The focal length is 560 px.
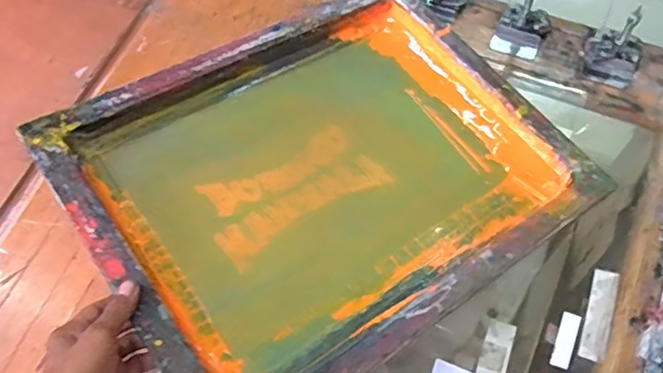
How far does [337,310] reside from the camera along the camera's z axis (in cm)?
54.8

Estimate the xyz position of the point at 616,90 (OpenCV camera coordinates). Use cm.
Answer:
(36.4, -12.2, 70.2)

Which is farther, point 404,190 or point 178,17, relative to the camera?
point 178,17

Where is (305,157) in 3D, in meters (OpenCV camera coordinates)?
(-0.028, -0.032, 0.636)

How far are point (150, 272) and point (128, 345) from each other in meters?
0.070

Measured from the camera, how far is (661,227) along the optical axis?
24.24 inches

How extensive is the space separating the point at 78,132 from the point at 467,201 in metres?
0.423

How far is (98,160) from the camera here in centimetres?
61.4

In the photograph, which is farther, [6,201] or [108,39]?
[108,39]

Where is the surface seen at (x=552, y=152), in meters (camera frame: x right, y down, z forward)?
(0.258, -0.039, 0.641)

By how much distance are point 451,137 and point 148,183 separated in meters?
0.348

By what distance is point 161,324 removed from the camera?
1.629ft

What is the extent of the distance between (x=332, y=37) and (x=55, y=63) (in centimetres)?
37.9

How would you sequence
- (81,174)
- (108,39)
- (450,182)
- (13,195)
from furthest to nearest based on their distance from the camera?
(108,39), (13,195), (450,182), (81,174)

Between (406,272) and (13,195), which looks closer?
(406,272)

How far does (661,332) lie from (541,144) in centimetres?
24.1

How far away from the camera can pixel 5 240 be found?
69.0 cm

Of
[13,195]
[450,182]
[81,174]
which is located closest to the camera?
[81,174]

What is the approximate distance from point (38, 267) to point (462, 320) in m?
0.507

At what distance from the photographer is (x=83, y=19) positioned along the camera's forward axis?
81.4 cm

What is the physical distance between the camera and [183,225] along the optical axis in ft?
1.910

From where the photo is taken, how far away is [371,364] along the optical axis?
0.498m

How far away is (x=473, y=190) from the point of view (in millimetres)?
636
